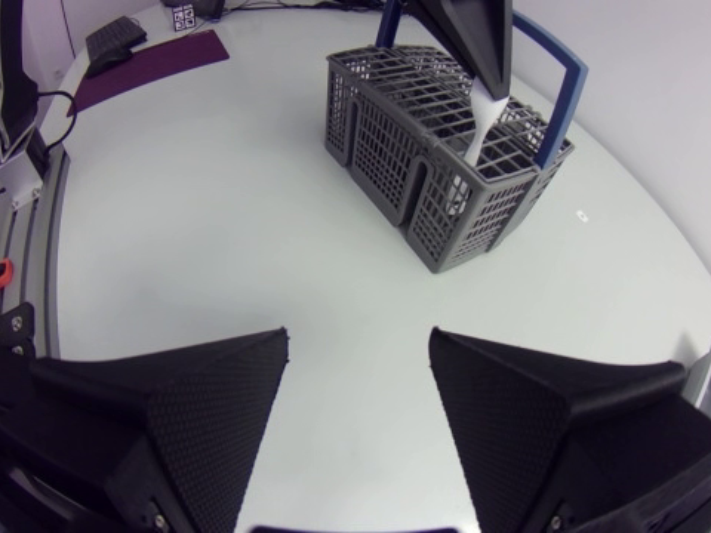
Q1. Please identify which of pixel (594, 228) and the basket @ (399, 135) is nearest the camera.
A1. The basket @ (399, 135)

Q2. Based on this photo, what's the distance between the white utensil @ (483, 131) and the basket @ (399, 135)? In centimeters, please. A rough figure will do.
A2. 8 cm

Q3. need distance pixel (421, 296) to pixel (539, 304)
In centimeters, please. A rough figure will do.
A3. 12 cm

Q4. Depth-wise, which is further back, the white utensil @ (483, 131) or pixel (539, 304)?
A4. Pixel (539, 304)

